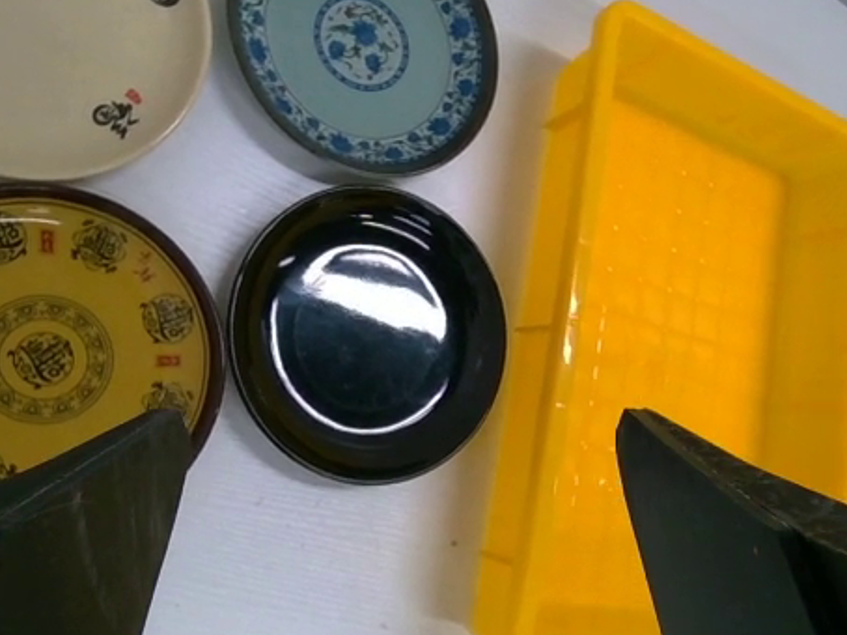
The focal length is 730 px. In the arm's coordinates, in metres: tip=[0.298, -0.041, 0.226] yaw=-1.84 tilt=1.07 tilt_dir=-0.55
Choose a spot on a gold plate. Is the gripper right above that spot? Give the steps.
Gold plate: at (13, 320)
Where the gripper would land: (209, 428)
Offset right in the image ~ -0.084 m
Offset up in the image ~ 0.046 m
Image right, in the arm's axes = (cos(yaw), sin(yaw)) = (cos(-1.84), sin(-1.84)) = (-0.266, -0.964)
Image up, in the arm's axes = (-sin(yaw), cos(yaw)) = (0.964, -0.266)
Move = offset right * image right + offset up * image up = -0.084 * (-0.266, -0.964) + 0.046 * (0.964, -0.266) = (0.067, 0.069) m
New position = tip + move = (0.298, -0.041) + (0.067, 0.069) = (0.365, 0.028) m
Distance to move = sqrt(0.067**2 + 0.069**2) = 0.096 m
Lined up (within 0.02 m)? 0.096 >= 0.02, so no
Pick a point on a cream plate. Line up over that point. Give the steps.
Cream plate: at (21, 27)
Where the gripper would land: (209, 428)
Offset right in the image ~ -0.088 m
Offset up in the image ~ 0.176 m
Image right, in the arm's axes = (cos(yaw), sin(yaw)) = (cos(-1.84), sin(-1.84)) = (-0.266, -0.964)
Image up, in the arm's axes = (-sin(yaw), cos(yaw)) = (0.964, -0.266)
Move = offset right * image right + offset up * image up = -0.088 * (-0.266, -0.964) + 0.176 * (0.964, -0.266) = (0.193, 0.038) m
New position = tip + move = (0.298, -0.041) + (0.193, 0.038) = (0.491, -0.003) m
Distance to move = sqrt(0.193**2 + 0.038**2) = 0.197 m
Lined up before the move (within 0.02 m)? 0.197 >= 0.02, so no
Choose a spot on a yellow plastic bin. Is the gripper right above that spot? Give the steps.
Yellow plastic bin: at (706, 241)
Where the gripper would land: (209, 428)
Offset right in the image ~ 0.322 m
Offset up in the image ~ 0.123 m
Image right, in the arm's axes = (cos(yaw), sin(yaw)) = (cos(-1.84), sin(-1.84)) = (-0.266, -0.964)
Image up, in the arm's axes = (-sin(yaw), cos(yaw)) = (0.964, -0.266)
Move = offset right * image right + offset up * image up = 0.322 * (-0.266, -0.964) + 0.123 * (0.964, -0.266) = (0.033, -0.343) m
New position = tip + move = (0.298, -0.041) + (0.033, -0.343) = (0.331, -0.384) m
Distance to move = sqrt(0.033**2 + (-0.343)**2) = 0.345 m
Lined up (within 0.02 m)? 0.345 >= 0.02, so no
